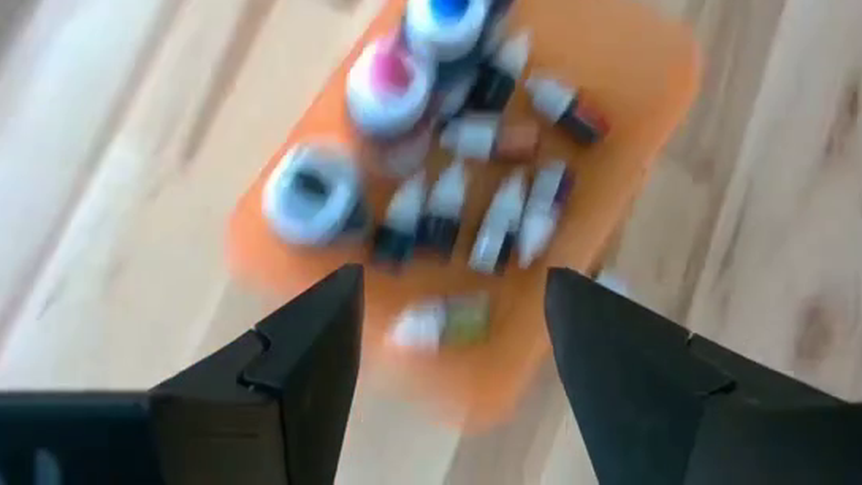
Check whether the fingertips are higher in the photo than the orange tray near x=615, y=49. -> No.
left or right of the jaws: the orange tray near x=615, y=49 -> Easy: right.
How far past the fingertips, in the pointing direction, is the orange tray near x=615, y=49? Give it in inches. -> Still 7.8in.
